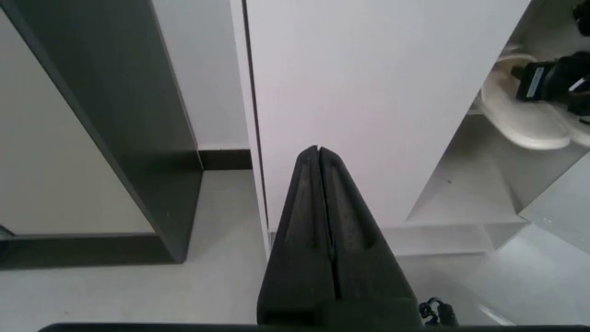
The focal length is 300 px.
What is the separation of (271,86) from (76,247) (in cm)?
58.6

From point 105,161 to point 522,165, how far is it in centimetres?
66.2

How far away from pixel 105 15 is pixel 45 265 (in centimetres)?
53.2

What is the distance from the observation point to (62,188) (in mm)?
423

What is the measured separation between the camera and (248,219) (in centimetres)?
69.6

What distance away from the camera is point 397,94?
0.33 m

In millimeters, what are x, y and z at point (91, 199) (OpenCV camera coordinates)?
(-302, 43, 446)

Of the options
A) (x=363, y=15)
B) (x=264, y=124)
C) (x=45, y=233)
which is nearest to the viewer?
(x=363, y=15)

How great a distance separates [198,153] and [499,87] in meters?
0.62

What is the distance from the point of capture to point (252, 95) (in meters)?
0.33

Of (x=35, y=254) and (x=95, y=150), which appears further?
(x=35, y=254)

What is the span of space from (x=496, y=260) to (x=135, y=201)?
2.325ft

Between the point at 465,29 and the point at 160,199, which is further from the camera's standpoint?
the point at 160,199

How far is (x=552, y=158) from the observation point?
46.5 centimetres

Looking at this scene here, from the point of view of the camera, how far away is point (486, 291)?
0.60 meters

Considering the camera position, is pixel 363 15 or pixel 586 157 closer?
pixel 363 15

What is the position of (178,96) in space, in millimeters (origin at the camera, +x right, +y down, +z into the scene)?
(-238, -153, 617)

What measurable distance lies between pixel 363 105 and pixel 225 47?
333 mm

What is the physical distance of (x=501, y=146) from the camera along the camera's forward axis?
1.903ft

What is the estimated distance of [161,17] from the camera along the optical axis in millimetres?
508

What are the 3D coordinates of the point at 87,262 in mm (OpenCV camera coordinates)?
(-426, 189, 615)

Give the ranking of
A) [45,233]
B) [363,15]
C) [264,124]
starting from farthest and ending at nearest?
[45,233]
[264,124]
[363,15]

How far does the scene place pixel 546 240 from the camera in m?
0.66
